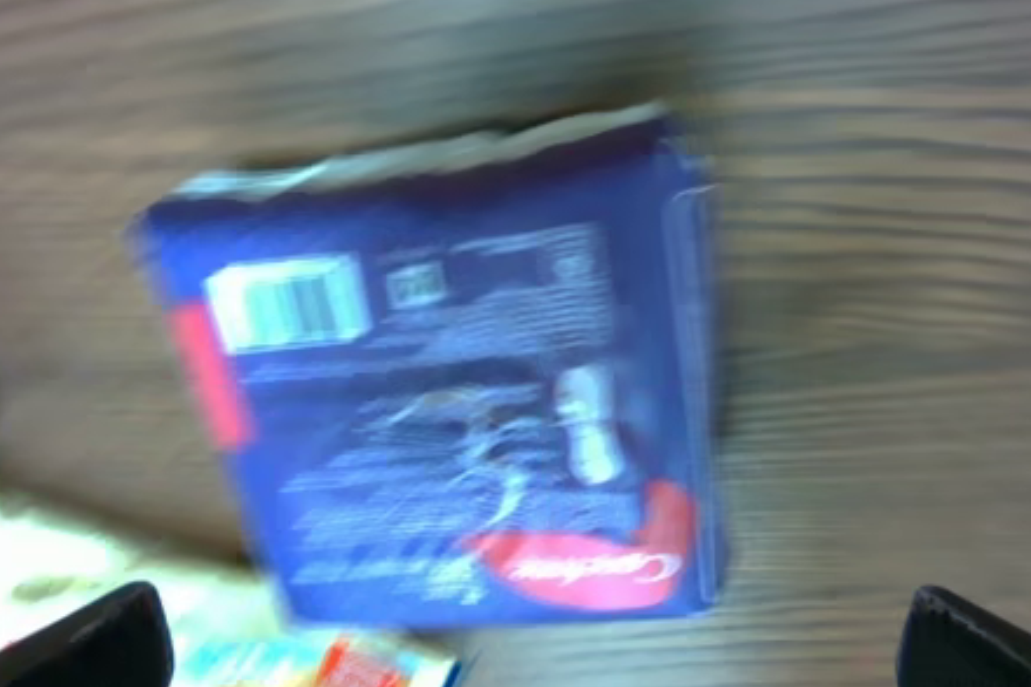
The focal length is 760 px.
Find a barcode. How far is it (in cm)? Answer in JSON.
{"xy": [284, 303], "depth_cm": 16.8}
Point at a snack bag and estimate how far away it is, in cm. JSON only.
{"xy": [439, 296], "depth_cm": 16.3}
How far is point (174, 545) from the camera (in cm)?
27.7
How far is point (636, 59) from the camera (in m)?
0.191
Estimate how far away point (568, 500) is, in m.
0.183
